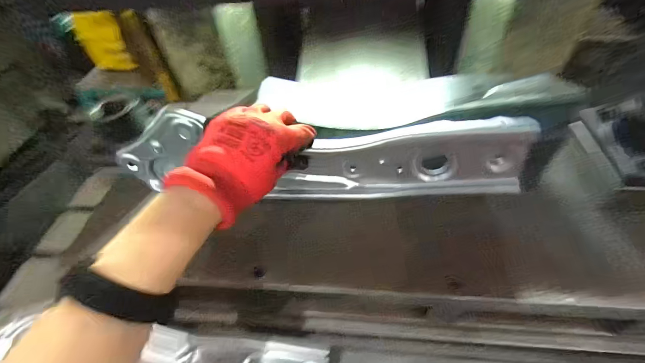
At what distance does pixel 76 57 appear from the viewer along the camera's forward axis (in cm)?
115.2

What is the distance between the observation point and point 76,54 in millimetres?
1146

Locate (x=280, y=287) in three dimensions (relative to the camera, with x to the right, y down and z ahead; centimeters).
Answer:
(-5.7, 14.2, 41.0)

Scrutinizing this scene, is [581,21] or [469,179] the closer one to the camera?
[469,179]

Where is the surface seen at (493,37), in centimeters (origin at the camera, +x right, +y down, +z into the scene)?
(42.0, -35.4, 75.0)

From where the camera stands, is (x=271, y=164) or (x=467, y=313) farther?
(x=467, y=313)

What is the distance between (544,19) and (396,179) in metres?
0.654

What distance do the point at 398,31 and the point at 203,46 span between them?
66.4 cm

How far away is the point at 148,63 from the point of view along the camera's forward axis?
1.058 metres

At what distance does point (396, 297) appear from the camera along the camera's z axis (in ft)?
1.316

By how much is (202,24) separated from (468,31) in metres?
0.747

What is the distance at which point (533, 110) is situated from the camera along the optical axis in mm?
357

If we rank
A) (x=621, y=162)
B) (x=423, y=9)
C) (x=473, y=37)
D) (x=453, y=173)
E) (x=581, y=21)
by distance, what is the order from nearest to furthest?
(x=453, y=173) < (x=621, y=162) < (x=581, y=21) < (x=473, y=37) < (x=423, y=9)

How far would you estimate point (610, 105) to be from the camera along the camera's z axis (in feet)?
1.354

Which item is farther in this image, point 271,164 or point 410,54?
point 410,54

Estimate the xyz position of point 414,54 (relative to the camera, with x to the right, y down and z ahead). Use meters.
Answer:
(0.328, -0.455, 1.093)

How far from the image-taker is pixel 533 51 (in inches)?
28.62

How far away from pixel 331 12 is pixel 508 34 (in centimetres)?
58.4

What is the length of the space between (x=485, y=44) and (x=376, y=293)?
0.724m

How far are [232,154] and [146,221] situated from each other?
0.077 m

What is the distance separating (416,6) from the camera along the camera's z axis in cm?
101.2

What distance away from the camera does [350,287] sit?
0.417 m

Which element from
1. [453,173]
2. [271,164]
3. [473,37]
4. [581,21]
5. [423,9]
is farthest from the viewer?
[423,9]
